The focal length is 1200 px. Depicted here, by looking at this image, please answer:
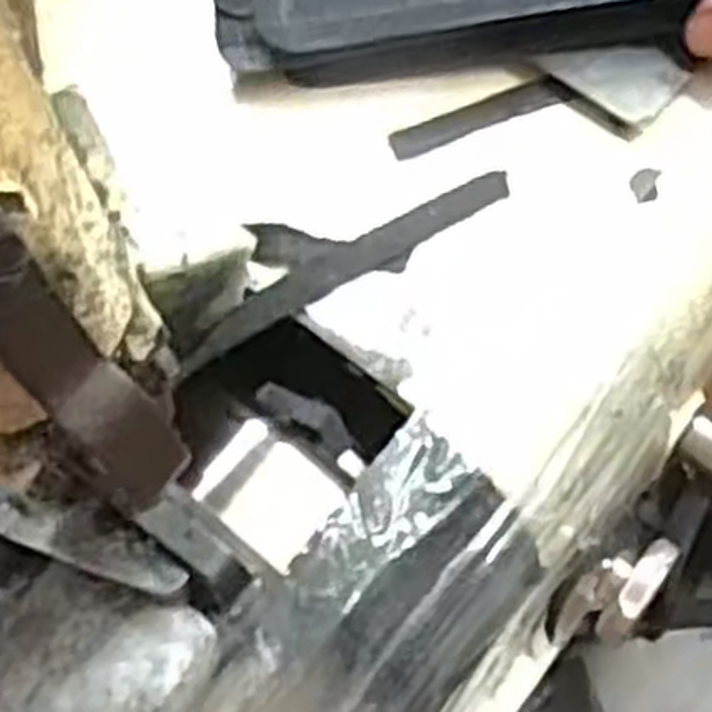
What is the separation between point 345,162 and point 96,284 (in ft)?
0.43

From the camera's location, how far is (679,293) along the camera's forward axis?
1.065 feet

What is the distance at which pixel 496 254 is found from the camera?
12.30 inches

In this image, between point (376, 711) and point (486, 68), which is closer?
point (376, 711)

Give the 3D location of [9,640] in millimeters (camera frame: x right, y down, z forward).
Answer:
(-75, 62, 282)

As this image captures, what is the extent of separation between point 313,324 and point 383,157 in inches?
2.02

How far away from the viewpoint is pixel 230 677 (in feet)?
0.92

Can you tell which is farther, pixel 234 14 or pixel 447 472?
pixel 234 14

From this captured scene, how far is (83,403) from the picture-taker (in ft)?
0.65

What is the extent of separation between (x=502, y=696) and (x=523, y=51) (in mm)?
199

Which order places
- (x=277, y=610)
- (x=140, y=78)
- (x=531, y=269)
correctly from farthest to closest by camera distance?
(x=140, y=78), (x=531, y=269), (x=277, y=610)

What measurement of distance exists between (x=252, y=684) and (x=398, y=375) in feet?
0.26

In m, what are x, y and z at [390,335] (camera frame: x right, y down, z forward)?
(0.009, -0.005, 0.305)

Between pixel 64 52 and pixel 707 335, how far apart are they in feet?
0.67

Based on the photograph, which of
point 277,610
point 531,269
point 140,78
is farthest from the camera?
point 140,78

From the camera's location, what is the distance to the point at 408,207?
318 millimetres

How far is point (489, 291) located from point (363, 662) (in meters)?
0.10

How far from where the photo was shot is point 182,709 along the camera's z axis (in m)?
0.28

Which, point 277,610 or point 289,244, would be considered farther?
point 289,244

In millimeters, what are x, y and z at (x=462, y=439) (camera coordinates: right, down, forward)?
(27, 21, 301)

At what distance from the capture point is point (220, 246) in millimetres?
279

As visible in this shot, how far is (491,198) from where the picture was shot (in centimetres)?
31.8

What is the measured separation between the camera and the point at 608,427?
0.32 m
